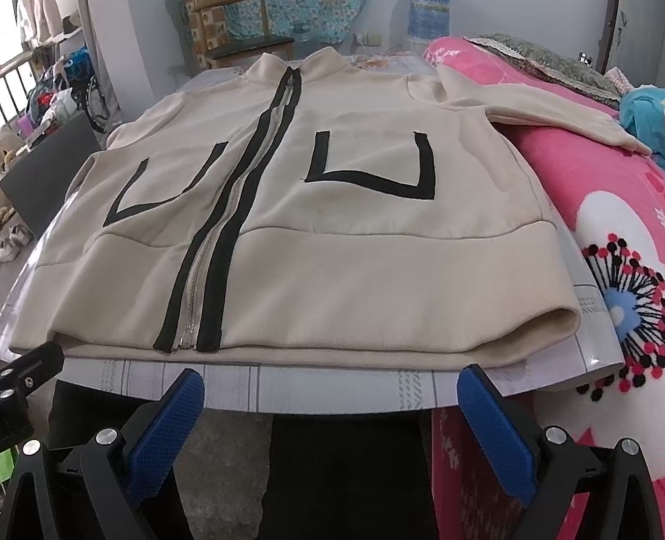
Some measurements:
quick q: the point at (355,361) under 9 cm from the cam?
No
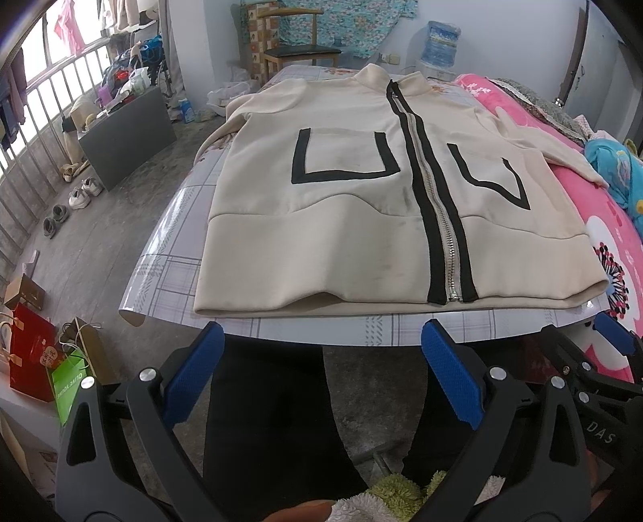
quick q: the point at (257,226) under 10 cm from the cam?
No
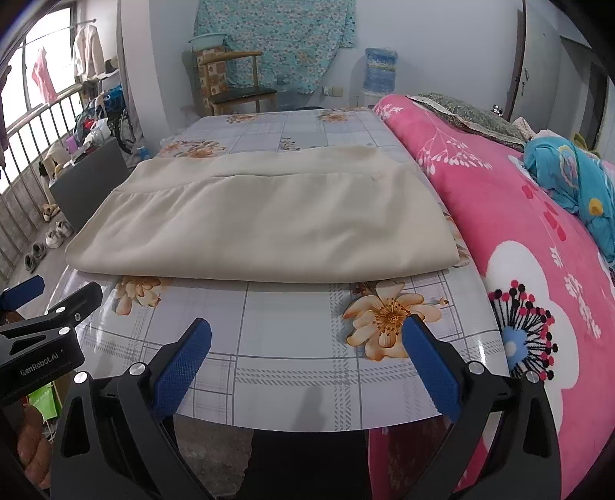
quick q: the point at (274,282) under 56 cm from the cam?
Yes
